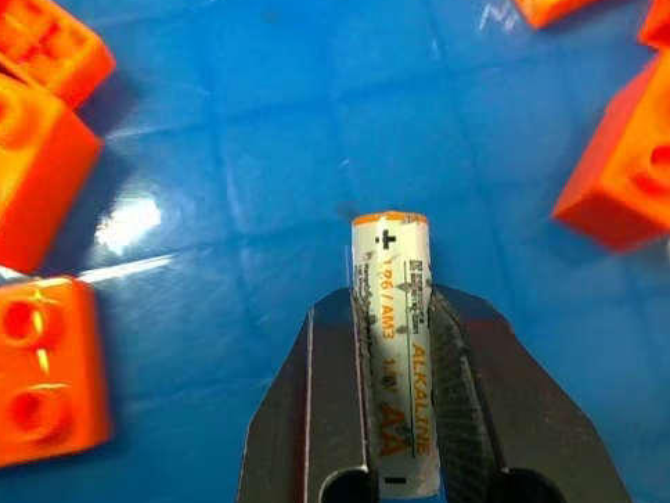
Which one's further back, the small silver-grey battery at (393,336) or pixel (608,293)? Probably pixel (608,293).
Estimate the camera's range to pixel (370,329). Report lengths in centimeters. I'd estimate 9.4 cm.
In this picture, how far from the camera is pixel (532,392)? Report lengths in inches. The camera is 2.7 in from pixel (532,392).
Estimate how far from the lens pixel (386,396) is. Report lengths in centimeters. Around 9.2 cm.
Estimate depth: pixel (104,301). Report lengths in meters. Pixel (104,301) sits about 0.111 m away.
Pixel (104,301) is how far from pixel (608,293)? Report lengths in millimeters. The distance is about 106 mm.
